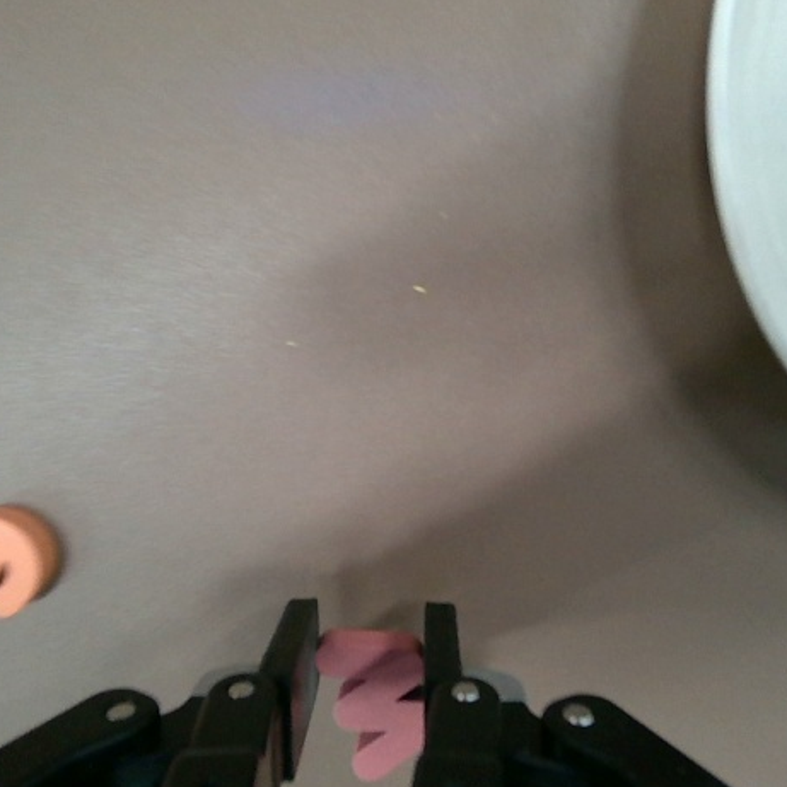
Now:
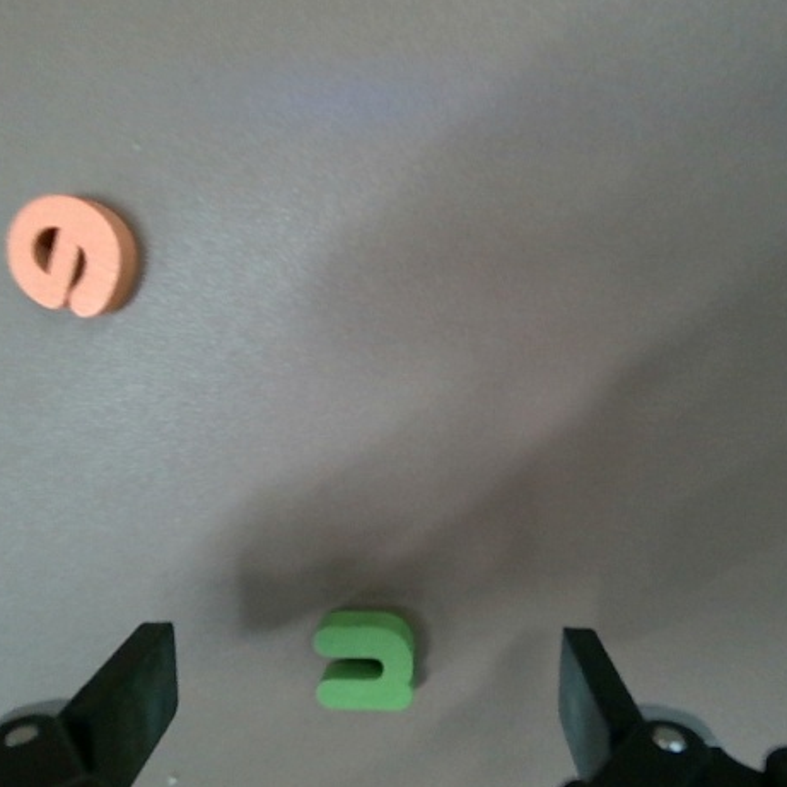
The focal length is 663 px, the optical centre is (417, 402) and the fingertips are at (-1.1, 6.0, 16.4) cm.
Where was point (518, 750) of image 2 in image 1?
out of view
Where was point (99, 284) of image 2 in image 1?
[22, 583]
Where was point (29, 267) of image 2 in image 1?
out of view
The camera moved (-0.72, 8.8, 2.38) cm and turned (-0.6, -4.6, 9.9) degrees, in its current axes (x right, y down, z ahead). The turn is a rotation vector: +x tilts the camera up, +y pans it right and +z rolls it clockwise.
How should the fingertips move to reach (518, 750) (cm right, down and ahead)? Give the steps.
Match in image 1: out of view, so can't triangulate
Depth by eye ≈ 17.2 cm
Right of the camera = (x − centre x) × depth ÷ focal length = (518 − 417) × 17.2 ÷ 663 = 2.6 cm
Down from the camera = (y − centre y) × depth ÷ focal length = (750 − 402) × 17.2 ÷ 663 = 9.0 cm
From the fingertips = (right, down, depth) − fingertips = (2.6, 9.0, 17.2) − (-1.1, 6.0, 16.4) = (3.7, 3.0, 0.8) cm
Between the fingers? no
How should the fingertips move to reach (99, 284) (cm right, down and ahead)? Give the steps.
Match in image 1: (22, 583)
Lens distortion: small
Corrected for the turn = (22, 583) rotated by (0.6, 4.6, -9.9) degrees = (126, 626)
Parallax in y = 626 − 284 = 342 px
Pixels from centre = 626 − 402 = 224 px
Depth = (focal length × move down − pixels from centre × move ahead) ÷ parallax = (663 × 8.8 − 224 × 2.38) ÷ 342 = (5834.4 − 533.12) ÷ 342 = 5301.28 ÷ 342 = 15.5 cm
Right of the camera = (x − centre x) × depth ÷ focal length = (99 − 417) × 15.5 ÷ 663 = -7.4 cm
Down from the camera = (y − centre y) × depth ÷ focal length = (284 − 402) × 15.5 ÷ 663 = -2.8 cm
From the fingertips = (right, down, depth) − fingertips = (-7.4, -2.8, 15.5) − (-1.1, 6.0, 16.4) = (-6.3, -8.8, -0.9) cm
Between the fingers? no
